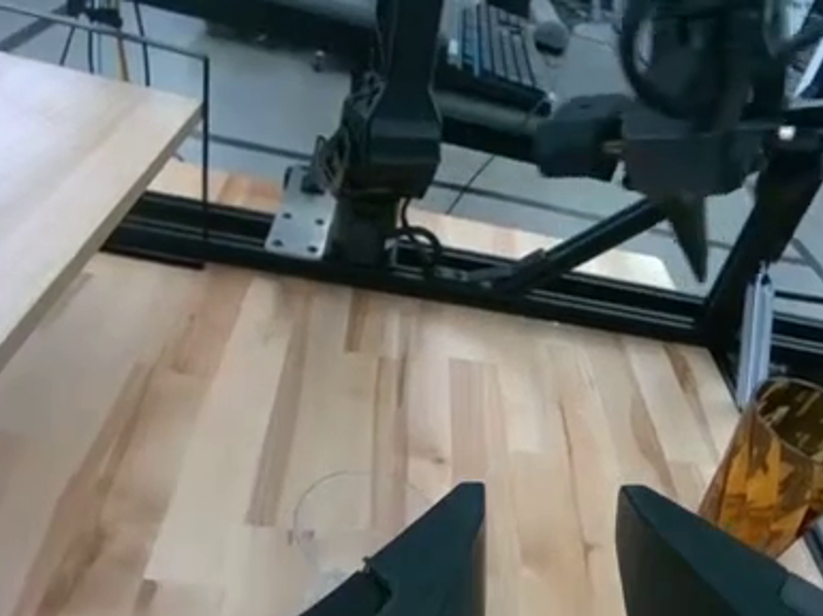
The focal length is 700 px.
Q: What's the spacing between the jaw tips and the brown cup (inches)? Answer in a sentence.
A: The brown cup sits 14.9 inches from the gripper's fingertips.
